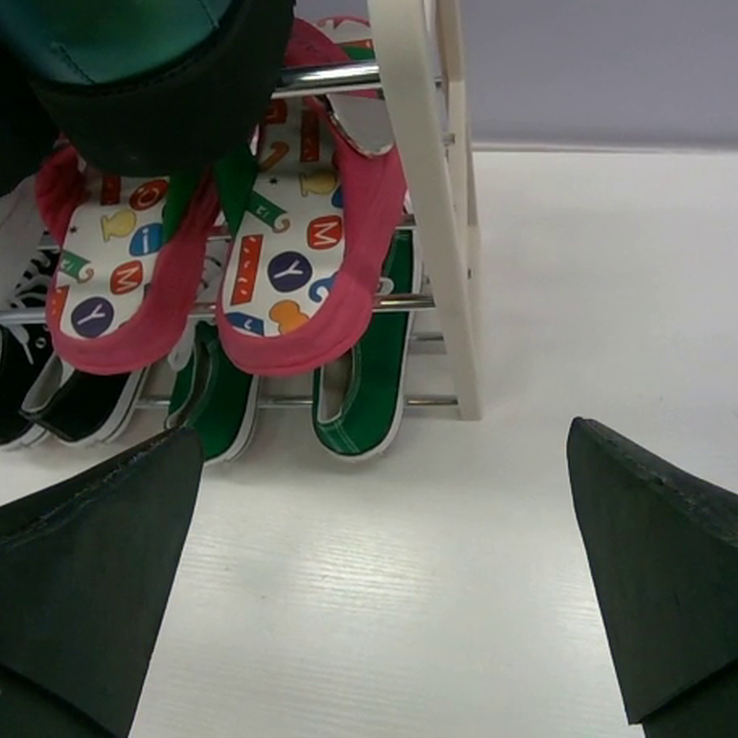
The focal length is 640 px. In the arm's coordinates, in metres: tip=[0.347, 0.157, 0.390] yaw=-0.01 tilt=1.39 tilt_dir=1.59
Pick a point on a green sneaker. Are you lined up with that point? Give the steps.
Green sneaker: pixel (212, 397)
Spot straight below the gripper: (482, 622)
Offset right in the picture: about -0.186 m
Offset up in the picture: about 0.152 m
Picture right, in the arm's axes = (cos(yaw), sin(yaw)) = (cos(-0.01), sin(-0.01)) = (1.000, -0.010)
Picture up, in the arm's axes = (-sin(yaw), cos(yaw)) = (0.010, 1.000)
Move = offset right * picture right + offset up * picture up = -0.186 * (1.000, -0.010) + 0.152 * (0.010, 1.000) = (-0.184, 0.154) m
Goal = tip + move = (0.347, 0.157) + (-0.184, 0.154) = (0.163, 0.311) m
Distance to move = sqrt((-0.184)^2 + 0.154^2) = 0.240 m
Lined up (within 0.02 m)? 0.240 >= 0.02, so no
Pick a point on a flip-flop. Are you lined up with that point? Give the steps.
Flip-flop: pixel (313, 232)
Spot straight below the gripper: (482, 622)
Offset right in the picture: about -0.065 m
Offset up in the picture: about 0.173 m
Picture right, in the arm's axes = (cos(yaw), sin(yaw)) = (cos(-0.01), sin(-0.01)) = (1.000, -0.010)
Picture up, in the arm's axes = (-sin(yaw), cos(yaw)) = (0.010, 1.000)
Move = offset right * picture right + offset up * picture up = -0.065 * (1.000, -0.010) + 0.173 * (0.010, 1.000) = (-0.063, 0.174) m
Goal = tip + move = (0.347, 0.157) + (-0.063, 0.174) = (0.284, 0.331) m
Distance to move = sqrt((-0.063)^2 + 0.174^2) = 0.185 m
Lined up (within 0.02 m)? 0.185 >= 0.02, so no
